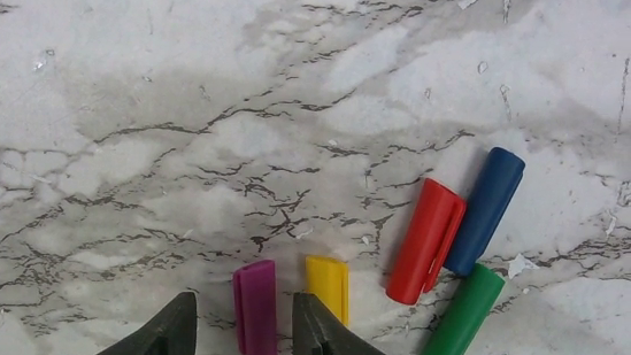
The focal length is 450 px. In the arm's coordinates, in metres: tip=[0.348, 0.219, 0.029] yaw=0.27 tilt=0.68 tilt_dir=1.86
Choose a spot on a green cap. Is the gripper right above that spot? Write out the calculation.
Green cap: at (476, 294)
Where the gripper would land: (245, 297)
Gap right in the picture ≈ 0.078 m
Gap up in the picture ≈ 0.000 m
Picture right, in the arm's axes = (cos(yaw), sin(yaw)) = (cos(0.27), sin(0.27)) = (0.964, 0.267)
Picture up, in the arm's axes = (-sin(yaw), cos(yaw)) = (-0.267, 0.964)
Move = gap right × picture right + gap up × picture up = 0.078 × (0.964, 0.267) + 0.000 × (-0.267, 0.964) = (0.075, 0.021) m
Target = tip + move = (0.348, 0.219) + (0.075, 0.021) = (0.423, 0.240) m
Length of the move = √(0.075² + 0.021²) = 0.078 m
Lined up (within 0.02 m)? 0.078 ≥ 0.02, so no
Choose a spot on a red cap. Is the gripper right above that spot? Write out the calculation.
Red cap: at (440, 208)
Where the gripper would land: (245, 297)
Gap right in the picture ≈ 0.063 m
Gap up in the picture ≈ 0.030 m
Picture right, in the arm's axes = (cos(yaw), sin(yaw)) = (cos(0.27), sin(0.27)) = (0.964, 0.267)
Picture up, in the arm's axes = (-sin(yaw), cos(yaw)) = (-0.267, 0.964)
Move = gap right × picture right + gap up × picture up = 0.063 × (0.964, 0.267) + 0.030 × (-0.267, 0.964) = (0.053, 0.046) m
Target = tip + move = (0.348, 0.219) + (0.053, 0.046) = (0.401, 0.265) m
Length of the move = √(0.053² + 0.046²) = 0.070 m
Lined up (within 0.02 m)? 0.070 ≥ 0.02, so no
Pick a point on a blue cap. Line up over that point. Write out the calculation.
Blue cap: at (501, 174)
Where the gripper would land: (245, 297)
Gap right in the picture ≈ 0.082 m
Gap up in the picture ≈ 0.041 m
Picture right, in the arm's axes = (cos(yaw), sin(yaw)) = (cos(0.27), sin(0.27)) = (0.964, 0.267)
Picture up, in the arm's axes = (-sin(yaw), cos(yaw)) = (-0.267, 0.964)
Move = gap right × picture right + gap up × picture up = 0.082 × (0.964, 0.267) + 0.041 × (-0.267, 0.964) = (0.068, 0.061) m
Target = tip + move = (0.348, 0.219) + (0.068, 0.061) = (0.416, 0.280) m
Length of the move = √(0.068² + 0.061²) = 0.091 m
Lined up to begin with (within 0.02 m)? 0.091 ≥ 0.02, so no
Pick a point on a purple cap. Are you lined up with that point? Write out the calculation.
Purple cap: at (254, 280)
Where the gripper would land: (245, 297)
Gap right in the picture ≈ 0.004 m
Gap up in the picture ≈ 0.005 m
Picture right, in the arm's axes = (cos(yaw), sin(yaw)) = (cos(0.27), sin(0.27)) = (0.964, 0.267)
Picture up, in the arm's axes = (-sin(yaw), cos(yaw)) = (-0.267, 0.964)
Move = gap right × picture right + gap up × picture up = 0.004 × (0.964, 0.267) + 0.005 × (-0.267, 0.964) = (0.003, 0.006) m
Target = tip + move = (0.348, 0.219) + (0.003, 0.006) = (0.351, 0.225) m
Length of the move = √(0.003² + 0.006²) = 0.007 m
Lined up (within 0.02 m)? 0.007 < 0.02, so yes
